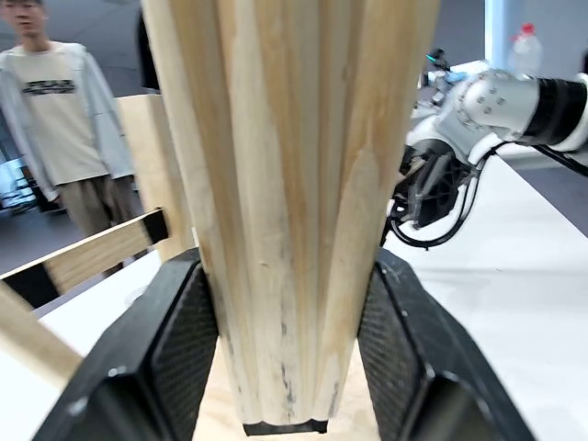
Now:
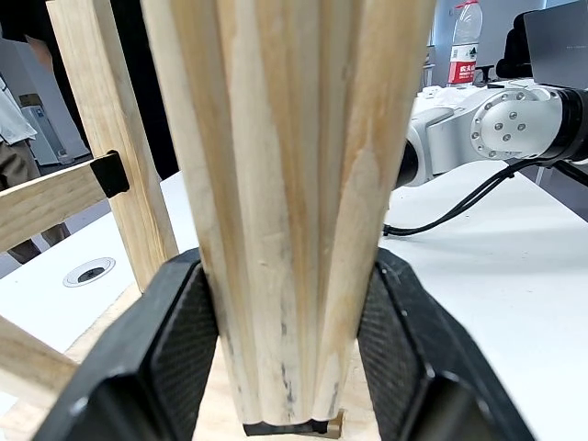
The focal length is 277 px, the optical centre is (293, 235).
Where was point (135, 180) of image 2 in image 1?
[175, 230]
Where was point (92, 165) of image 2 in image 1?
[143, 220]
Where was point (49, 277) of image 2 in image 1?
[113, 299]
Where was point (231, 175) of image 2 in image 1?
moved
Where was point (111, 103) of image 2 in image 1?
[160, 172]
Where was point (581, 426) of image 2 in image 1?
out of view
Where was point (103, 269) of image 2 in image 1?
hidden
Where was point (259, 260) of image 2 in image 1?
moved
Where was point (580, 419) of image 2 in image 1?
out of view
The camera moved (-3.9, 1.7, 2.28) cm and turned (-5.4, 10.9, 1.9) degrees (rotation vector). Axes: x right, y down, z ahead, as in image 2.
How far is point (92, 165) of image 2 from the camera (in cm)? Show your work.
Same point in image 1: (143, 220)
Lens distortion: small
With the camera's turn undone = (143, 220) rotated by (5.4, -10.9, -1.9) degrees = (63, 196)
Parallax in y = 196 - 165 = 31 px
Pixels from centre = 196 - 235 = -39 px
Depth = (focal length × move down - pixels from centre × move ahead) / parallax = (277 × 1.7 - (-39) × 2.28) / 31 = (470.9 - (-88.92)) / 31 = 559.82 / 31 = 18.1 cm
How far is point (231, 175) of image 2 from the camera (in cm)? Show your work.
Same point in image 1: it moved, so can't triangulate
Estimated depth ≈ 6.1 cm
